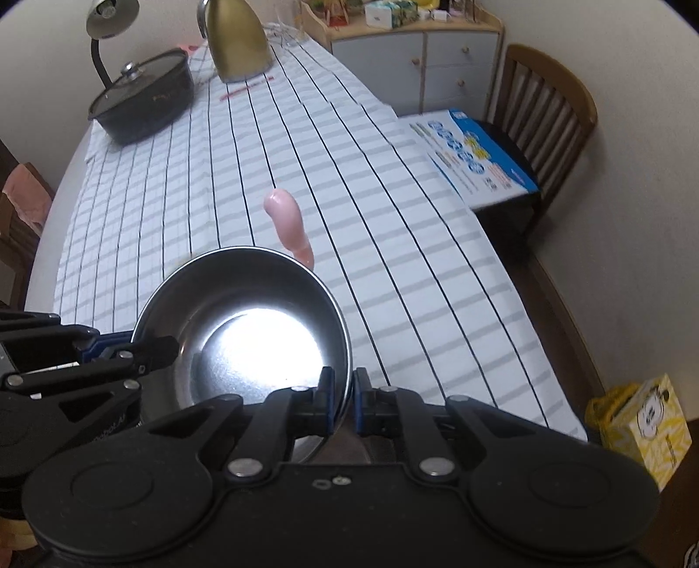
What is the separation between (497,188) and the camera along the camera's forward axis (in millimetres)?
780

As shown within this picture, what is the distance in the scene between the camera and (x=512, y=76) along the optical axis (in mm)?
764

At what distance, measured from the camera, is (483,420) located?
78 mm

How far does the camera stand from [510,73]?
2.493ft

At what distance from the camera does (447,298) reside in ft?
1.142

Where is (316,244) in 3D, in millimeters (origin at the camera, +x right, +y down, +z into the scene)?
(-33, -65, 395)

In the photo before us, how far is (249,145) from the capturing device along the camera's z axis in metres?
0.501

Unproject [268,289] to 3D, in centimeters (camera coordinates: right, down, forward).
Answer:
(-4.2, -0.5, 17.7)

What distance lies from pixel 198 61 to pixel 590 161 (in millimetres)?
1158

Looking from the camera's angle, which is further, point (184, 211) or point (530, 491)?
point (184, 211)

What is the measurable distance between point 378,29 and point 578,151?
626 millimetres

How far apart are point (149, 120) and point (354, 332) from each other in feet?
2.073

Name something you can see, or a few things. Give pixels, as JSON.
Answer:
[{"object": "yellow bag", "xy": [642, 420]}]

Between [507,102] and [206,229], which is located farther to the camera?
[507,102]

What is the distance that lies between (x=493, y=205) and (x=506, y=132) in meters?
0.405

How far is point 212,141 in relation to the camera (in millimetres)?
522

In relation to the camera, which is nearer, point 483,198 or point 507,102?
point 483,198

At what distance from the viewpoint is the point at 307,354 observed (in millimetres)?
171
